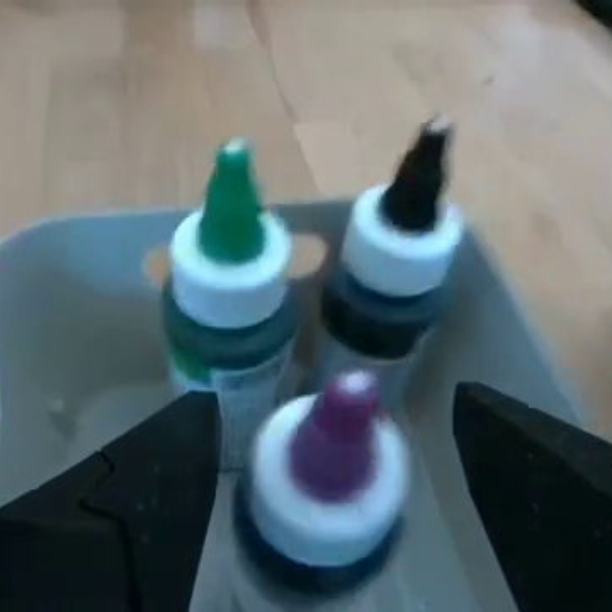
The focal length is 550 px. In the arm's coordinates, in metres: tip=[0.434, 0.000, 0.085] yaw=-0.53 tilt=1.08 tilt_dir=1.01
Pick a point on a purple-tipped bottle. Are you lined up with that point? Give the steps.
Purple-tipped bottle: at (325, 468)
Where the gripper would land, going straight down: (301, 554)
Error right in the image ≈ -0.005 m (measured parallel to the ground, though from here the point appears right of the landing spot)
Error up in the image ≈ -0.019 m (measured parallel to the ground, though from here the point appears above the landing spot)
Image right, in the arm's axes = (cos(yaw), sin(yaw)) = (cos(-0.53), sin(-0.53)) = (0.863, -0.506)
Image up, in the arm's axes = (-sin(yaw), cos(yaw)) = (0.506, 0.863)
Move = error right × image right + error up × image up = -0.005 × (0.863, -0.506) + (-0.019) × (0.506, 0.863) = (-0.014, -0.014) m
New position = tip + move = (0.434, 0.000) + (-0.014, -0.014) = (0.420, -0.014) m
Length of the move = √((-0.014)² + (-0.014)²) = 0.01980 m
Lined up (within 0.02 m)? 0.01980 < 0.02, so yes
